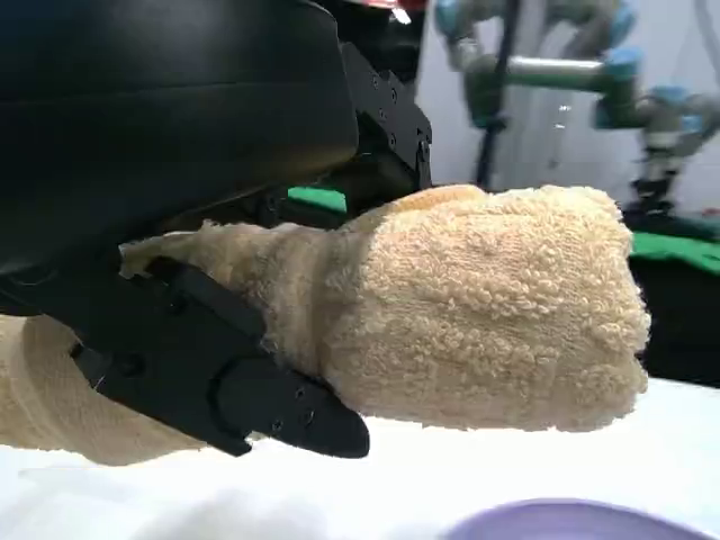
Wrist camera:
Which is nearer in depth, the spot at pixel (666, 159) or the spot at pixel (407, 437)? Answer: The spot at pixel (407, 437).
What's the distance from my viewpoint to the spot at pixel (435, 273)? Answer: 0.098 meters.
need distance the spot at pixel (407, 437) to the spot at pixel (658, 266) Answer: 0.558 meters.
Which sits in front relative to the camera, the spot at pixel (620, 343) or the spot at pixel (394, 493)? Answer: The spot at pixel (620, 343).
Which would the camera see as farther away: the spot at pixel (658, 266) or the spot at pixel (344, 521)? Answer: The spot at pixel (658, 266).
